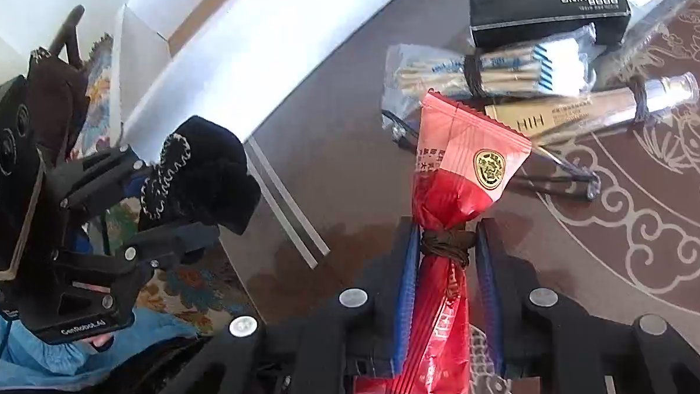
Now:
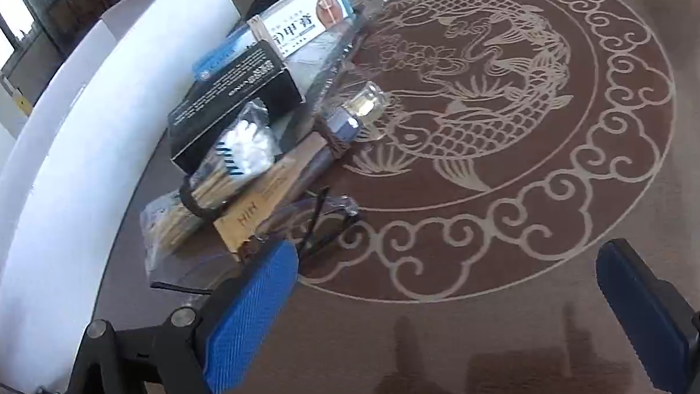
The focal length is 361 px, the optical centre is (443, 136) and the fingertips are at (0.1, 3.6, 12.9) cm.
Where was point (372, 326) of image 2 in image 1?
[590, 284]
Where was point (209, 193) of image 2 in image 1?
[502, 83]
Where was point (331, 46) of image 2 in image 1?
out of view
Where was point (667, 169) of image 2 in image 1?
out of view
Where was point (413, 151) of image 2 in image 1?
[691, 158]
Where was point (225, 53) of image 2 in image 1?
out of view
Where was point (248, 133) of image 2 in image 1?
[570, 52]
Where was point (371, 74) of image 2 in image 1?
[680, 53]
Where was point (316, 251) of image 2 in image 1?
[577, 193]
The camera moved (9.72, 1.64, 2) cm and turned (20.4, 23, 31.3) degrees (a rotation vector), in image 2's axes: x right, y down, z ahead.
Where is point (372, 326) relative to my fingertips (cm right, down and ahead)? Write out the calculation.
In image 1: (590, 284)
Lens distortion: too large to triangulate
Estimated depth ≈ 15.4 cm
Right of the camera ≈ -3.4 cm
Down from the camera ≈ 9.1 cm
Offset = (right, down, depth) − fingertips = (-3.4, 9.1, 15.4) − (0.1, 3.6, 12.9) = (-3.5, 5.5, 2.5) cm
Would the fingertips close on that exact spot? no
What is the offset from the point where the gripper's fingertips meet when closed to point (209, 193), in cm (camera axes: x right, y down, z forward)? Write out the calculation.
In image 1: (502, 83)
Lens distortion: too large to triangulate
Estimated depth ≈ 18.9 cm
Right of the camera ≈ -14.6 cm
Down from the camera ≈ 3.5 cm
Offset = (right, down, depth) − fingertips = (-14.6, 3.5, 18.9) − (0.1, 3.6, 12.9) = (-14.7, -0.1, 6.0) cm
Would the fingertips close on that exact spot? no
